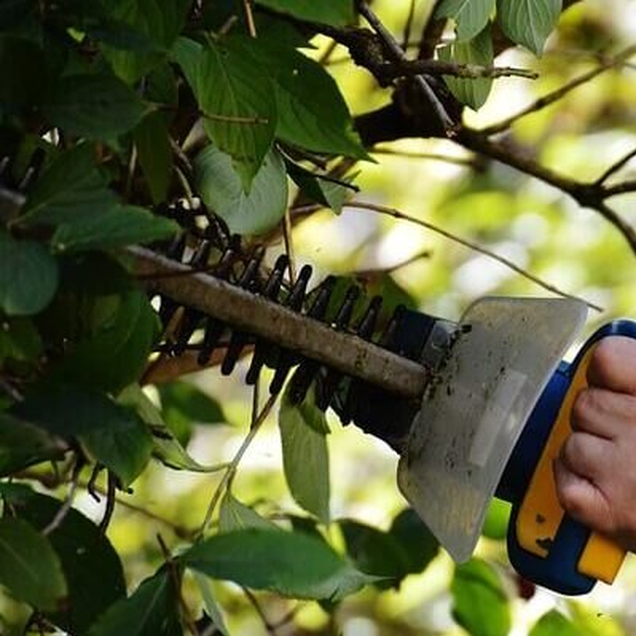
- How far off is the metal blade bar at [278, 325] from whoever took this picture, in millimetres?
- 1263 mm.
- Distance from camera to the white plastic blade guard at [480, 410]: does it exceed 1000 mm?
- Yes.
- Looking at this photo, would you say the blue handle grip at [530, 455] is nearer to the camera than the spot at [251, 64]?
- No.
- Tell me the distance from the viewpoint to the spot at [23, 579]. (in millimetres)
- About 1090 mm.
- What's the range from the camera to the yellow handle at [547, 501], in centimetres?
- 134.9 cm or so.
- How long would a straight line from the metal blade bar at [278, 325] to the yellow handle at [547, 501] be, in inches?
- That's roughly 6.9 in.
